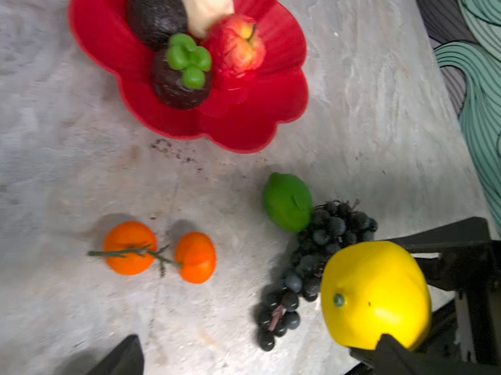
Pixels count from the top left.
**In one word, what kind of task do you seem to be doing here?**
Grasping

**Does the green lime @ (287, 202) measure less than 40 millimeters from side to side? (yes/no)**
No.

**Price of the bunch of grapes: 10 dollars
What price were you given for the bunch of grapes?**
10 dollars

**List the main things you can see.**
I can see a red bowl with several items in it, a green lime, dark grapes, two orange tomato-like items on a stem, a yellow rounded item and parts of a black gripper.

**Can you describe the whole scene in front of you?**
I'm looking down at a grey, marbled surface with fruit and vegetable items spread over it, including a lime, dark grapes and two orange tomato-like items on a stem. A red, scalloped bowl at the top holds several more items, and a yellow, rounded item is at the gripper on the right. Pale green ribbed material is visible in the top right corner.

